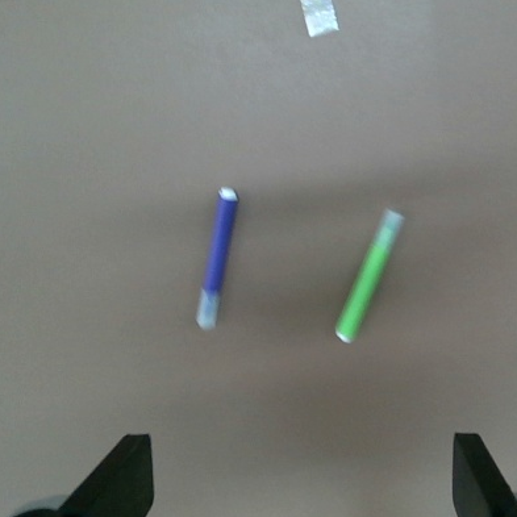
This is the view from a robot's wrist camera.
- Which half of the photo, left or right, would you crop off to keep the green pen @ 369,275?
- left
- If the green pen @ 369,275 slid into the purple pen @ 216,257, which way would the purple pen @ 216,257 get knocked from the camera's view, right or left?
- left
